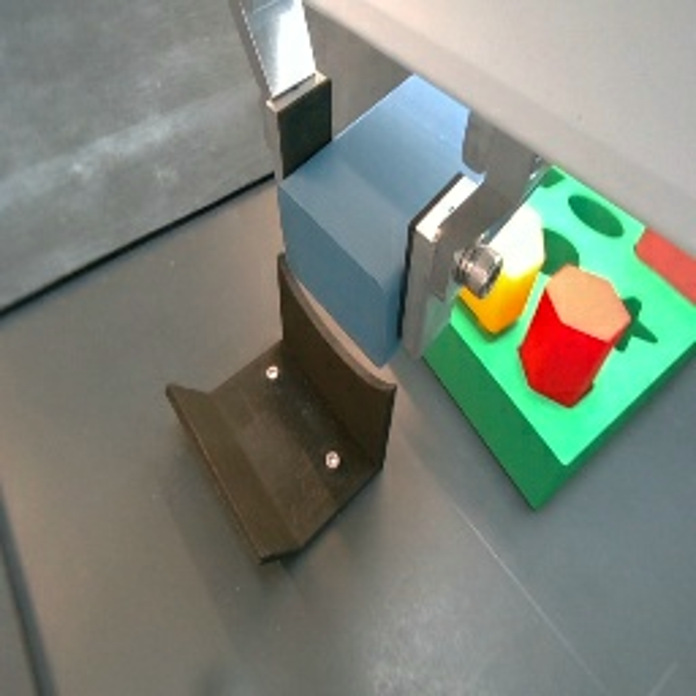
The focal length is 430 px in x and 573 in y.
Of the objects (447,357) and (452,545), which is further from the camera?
(447,357)

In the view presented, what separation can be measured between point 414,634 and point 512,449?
11.7 centimetres

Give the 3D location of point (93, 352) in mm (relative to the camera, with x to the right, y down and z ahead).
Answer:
(-208, 3, 355)

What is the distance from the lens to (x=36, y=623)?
25.2cm

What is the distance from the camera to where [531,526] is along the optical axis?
294mm

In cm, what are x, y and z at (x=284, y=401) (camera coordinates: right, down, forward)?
(-4.4, 3.1, 33.0)

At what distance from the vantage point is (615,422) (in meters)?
0.298

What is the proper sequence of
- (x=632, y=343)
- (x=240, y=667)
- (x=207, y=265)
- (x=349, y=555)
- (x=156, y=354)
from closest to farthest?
(x=240, y=667) → (x=349, y=555) → (x=632, y=343) → (x=156, y=354) → (x=207, y=265)

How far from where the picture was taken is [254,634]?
25.4 cm

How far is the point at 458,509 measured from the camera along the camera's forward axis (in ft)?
0.980

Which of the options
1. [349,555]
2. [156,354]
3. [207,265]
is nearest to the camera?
[349,555]

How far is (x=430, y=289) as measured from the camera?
12.4 centimetres

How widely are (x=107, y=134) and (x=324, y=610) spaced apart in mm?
382

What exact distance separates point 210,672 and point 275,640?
0.039m

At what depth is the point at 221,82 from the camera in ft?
1.519

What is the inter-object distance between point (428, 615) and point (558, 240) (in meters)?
0.274

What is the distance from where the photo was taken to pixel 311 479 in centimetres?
29.8

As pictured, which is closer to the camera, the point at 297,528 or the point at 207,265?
the point at 297,528

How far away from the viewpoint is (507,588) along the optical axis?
27.3 centimetres

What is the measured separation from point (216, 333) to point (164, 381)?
0.054 metres

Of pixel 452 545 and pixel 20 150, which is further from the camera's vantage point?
pixel 20 150

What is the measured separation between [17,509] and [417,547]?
272 millimetres

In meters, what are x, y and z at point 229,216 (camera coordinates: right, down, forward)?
(-0.118, -0.106, 0.454)
